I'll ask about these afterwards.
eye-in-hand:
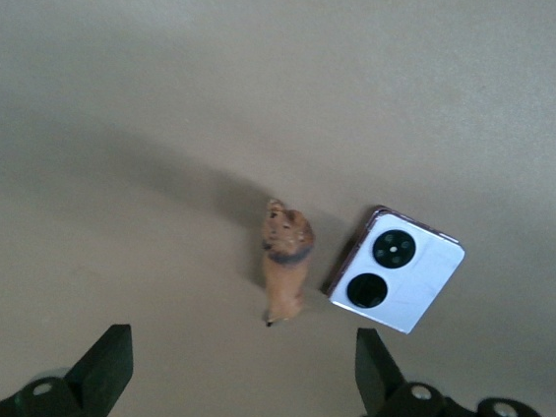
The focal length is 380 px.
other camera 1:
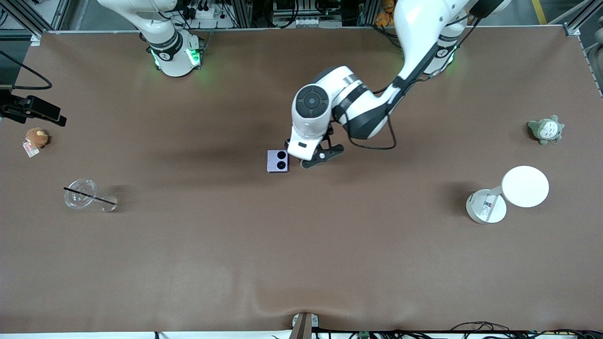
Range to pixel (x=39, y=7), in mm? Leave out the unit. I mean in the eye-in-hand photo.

249

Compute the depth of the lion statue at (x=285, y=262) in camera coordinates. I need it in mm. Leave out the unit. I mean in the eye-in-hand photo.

231

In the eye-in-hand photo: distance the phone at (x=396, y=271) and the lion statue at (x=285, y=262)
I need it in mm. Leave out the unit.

96

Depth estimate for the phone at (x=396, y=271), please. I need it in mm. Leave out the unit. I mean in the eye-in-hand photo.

281

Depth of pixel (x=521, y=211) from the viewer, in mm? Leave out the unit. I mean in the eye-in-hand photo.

282

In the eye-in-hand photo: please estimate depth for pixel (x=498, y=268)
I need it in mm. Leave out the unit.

297

